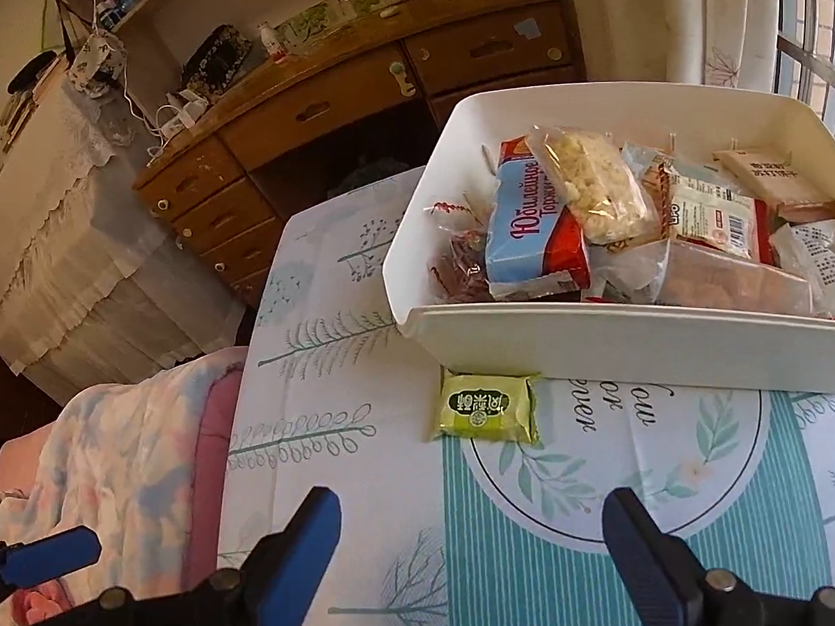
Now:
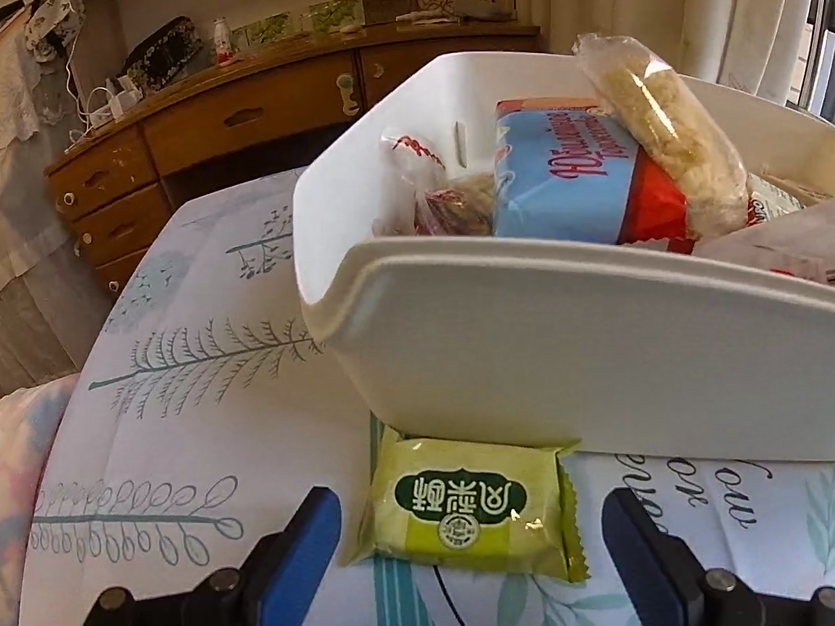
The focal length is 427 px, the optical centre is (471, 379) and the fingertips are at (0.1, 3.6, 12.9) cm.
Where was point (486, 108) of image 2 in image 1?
[499, 138]
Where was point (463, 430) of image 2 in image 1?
[482, 369]
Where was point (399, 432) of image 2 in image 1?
[452, 373]
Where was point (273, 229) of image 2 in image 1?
[367, 240]
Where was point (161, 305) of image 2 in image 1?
[299, 303]
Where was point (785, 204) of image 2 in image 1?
[705, 199]
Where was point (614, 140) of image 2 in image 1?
[554, 195]
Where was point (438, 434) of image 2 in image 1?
[470, 372]
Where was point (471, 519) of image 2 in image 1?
[484, 413]
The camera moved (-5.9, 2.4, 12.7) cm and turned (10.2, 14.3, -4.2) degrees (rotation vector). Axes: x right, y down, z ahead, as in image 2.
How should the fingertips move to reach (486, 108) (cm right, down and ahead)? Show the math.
Same point in image 1: (499, 138)
Lens distortion: large, but it has little effect on this depth
With the camera's turn undone = (499, 138) rotated by (-10.2, -14.3, 4.2) degrees = (407, 227)
Shift in y = 227 − 108 = 119 px
Pixels from centre = 227 − 379 = -152 px
Depth = (focal length × move down − pixels from centre × move ahead) / shift = (427 × 2.4 − (-152) × 12.7) / 119 = (1024.8 − (-1930.4)) / 119 = 2955.2 / 119 = 24.8 cm
Right of the camera ≈ 1.0 cm
Down from the camera ≈ -18.5 cm
From the fingertips = (right, down, depth) − fingertips = (1.0, -18.5, 24.8) − (0.1, 3.6, 12.9) = (0.9, -22.1, 11.9) cm
Between the fingers? no
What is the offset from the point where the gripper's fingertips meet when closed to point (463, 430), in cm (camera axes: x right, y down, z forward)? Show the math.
Same point in image 1: (482, 369)
Lens distortion: small
With the camera's turn undone = (482, 369) rotated by (-10.2, -14.3, 4.2) degrees = (371, 443)
Shift in x = 371 − 463 = -92 px
Pixels from centre = 371 − 471 = -100 px
Depth = (focal length × move right − pixels from centre × move ahead) / shift = (427 × (-5.9) − (-100) × 12.7) / (-92) = (-2519.3 − (-1270)) / (-92) = -1249.3 / (-92) = 13.6 cm
Right of the camera = (x − centre x) × depth / focal length = (463 − 471) × 13.6 / 427 = -0.3 cm
Down from the camera = (y − centre y) × depth / focal length = (430 − 379) × 13.6 / 427 = 1.6 cm
From the fingertips = (right, down, depth) − fingertips = (-0.3, 1.6, 13.6) − (0.1, 3.6, 12.9) = (-0.4, -2.0, 0.7) cm
Between the fingers? maybe
